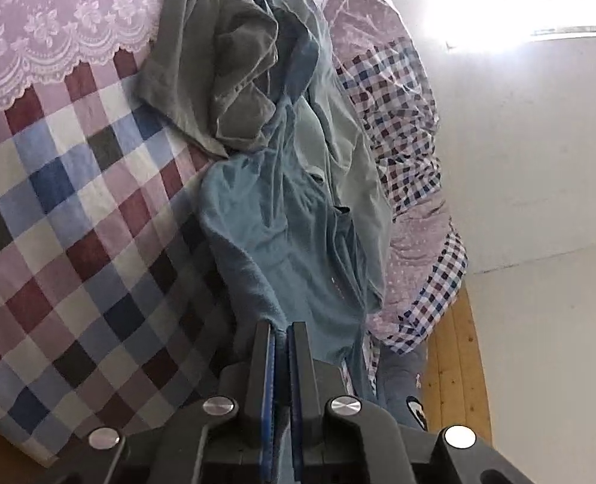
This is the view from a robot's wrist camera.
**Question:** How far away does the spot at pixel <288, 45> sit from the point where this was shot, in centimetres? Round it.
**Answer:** approximately 43 centimetres

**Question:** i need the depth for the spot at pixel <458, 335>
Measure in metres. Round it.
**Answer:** approximately 1.52 metres

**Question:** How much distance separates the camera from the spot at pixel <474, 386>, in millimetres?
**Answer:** approximately 1294 millimetres

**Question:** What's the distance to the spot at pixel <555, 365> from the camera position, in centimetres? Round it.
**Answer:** approximately 123 centimetres

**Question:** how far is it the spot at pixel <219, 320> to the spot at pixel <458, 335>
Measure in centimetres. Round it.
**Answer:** approximately 149 centimetres

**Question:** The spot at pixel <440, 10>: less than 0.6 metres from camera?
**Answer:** nope

